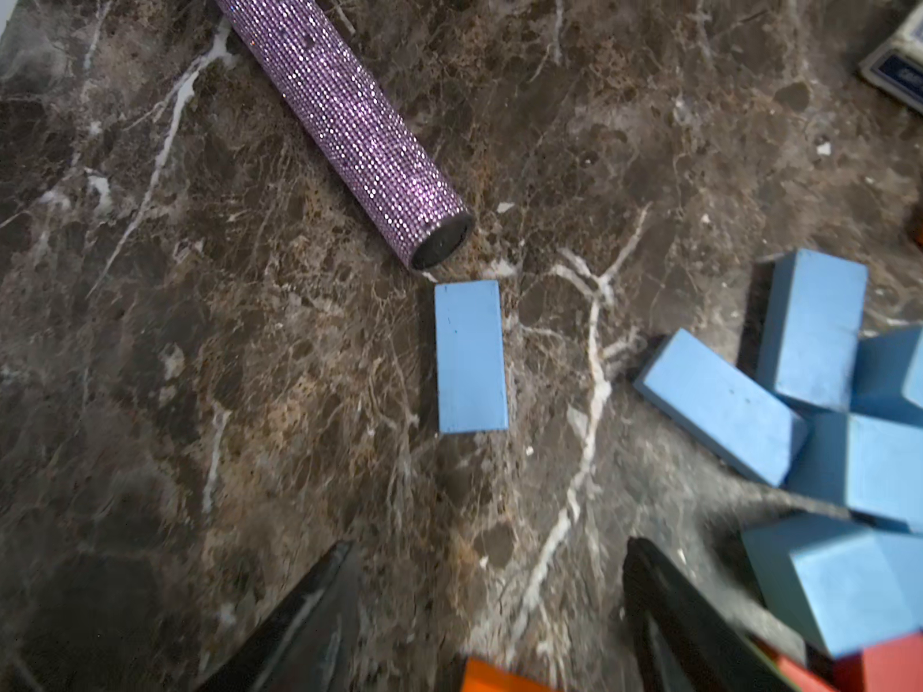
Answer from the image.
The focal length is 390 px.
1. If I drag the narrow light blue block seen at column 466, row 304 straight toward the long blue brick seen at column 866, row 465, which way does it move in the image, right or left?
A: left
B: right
B
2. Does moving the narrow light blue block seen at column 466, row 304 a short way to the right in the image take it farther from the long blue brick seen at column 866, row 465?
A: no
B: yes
A
